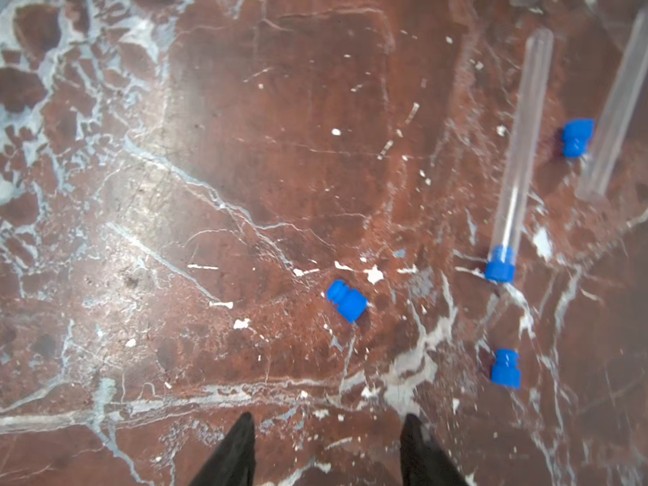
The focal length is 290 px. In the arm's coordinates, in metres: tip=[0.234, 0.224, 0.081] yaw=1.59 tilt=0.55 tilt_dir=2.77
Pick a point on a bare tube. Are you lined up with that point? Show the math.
Bare tube: at (620, 102)
Where the gripper would land: (298, 360)
Gap right in the image ≈ 0.236 m
Gap up in the image ≈ 0.165 m
Image right, in the arm's axes = (cos(yaw), sin(yaw)) = (cos(1.59), sin(1.59)) = (-0.019, 1.000)
Image up, in the arm's axes = (-sin(yaw), cos(yaw)) = (-1.000, -0.019)
Move = gap right · image right + gap up · image up = 0.236 · (-0.019, 1.000) + 0.165 · (-1.000, -0.019) = (-0.169, 0.233) m
New position = tip + move = (0.234, 0.224) + (-0.169, 0.233) = (0.065, 0.457) m
Distance to move = √((-0.169)² + 0.233²) = 0.288 m
Lined up (within 0.02 m)? 0.288 ≥ 0.02, so no
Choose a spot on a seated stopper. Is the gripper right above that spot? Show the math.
Seated stopper: at (499, 267)
Where the gripper would land: (298, 360)
Gap right in the image ≈ 0.122 m
Gap up in the image ≈ 0.050 m
Image right, in the arm's axes = (cos(yaw), sin(yaw)) = (cos(1.59), sin(1.59)) = (-0.019, 1.000)
Image up, in the arm's axes = (-sin(yaw), cos(yaw)) = (-1.000, -0.019)
Move = gap right · image right + gap up · image up = 0.122 · (-0.019, 1.000) + 0.050 · (-1.000, -0.019) = (-0.052, 0.121) m
New position = tip + move = (0.234, 0.224) + (-0.052, 0.121) = (0.182, 0.345) m
Distance to move = √((-0.052)² + 0.121²) = 0.132 m
Lined up (within 0.02 m)? 0.132 ≥ 0.02, so no
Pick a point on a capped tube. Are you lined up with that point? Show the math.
Capped tube: at (521, 147)
Where the gripper would land: (298, 360)
Gap right in the image ≈ 0.149 m
Gap up in the image ≈ 0.126 m
Image right, in the arm's axes = (cos(yaw), sin(yaw)) = (cos(1.59), sin(1.59)) = (-0.019, 1.000)
Image up, in the arm's axes = (-sin(yaw), cos(yaw)) = (-1.000, -0.019)
Move = gap right · image right + gap up · image up = 0.149 · (-0.019, 1.000) + 0.126 · (-1.000, -0.019) = (-0.129, 0.147) m
New position = tip + move = (0.234, 0.224) + (-0.129, 0.147) = (0.105, 0.371) m
Distance to move = √((-0.129)² + 0.147²) = 0.196 m
Lined up (within 0.02 m)? 0.196 ≥ 0.02, so no
